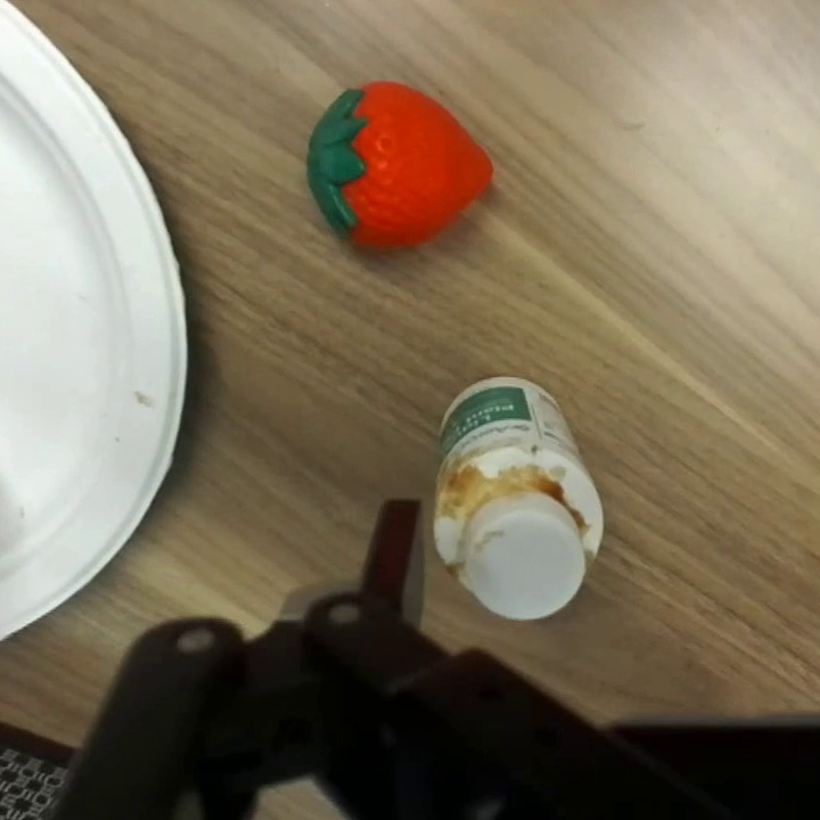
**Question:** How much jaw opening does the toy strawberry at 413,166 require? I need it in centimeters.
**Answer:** Approximately 4.3cm

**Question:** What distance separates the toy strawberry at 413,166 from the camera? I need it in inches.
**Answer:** Approximately 8.3in

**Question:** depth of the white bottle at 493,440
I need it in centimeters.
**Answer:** Approximately 20.8cm

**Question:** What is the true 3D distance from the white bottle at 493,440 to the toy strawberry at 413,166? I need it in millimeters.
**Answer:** Approximately 72mm

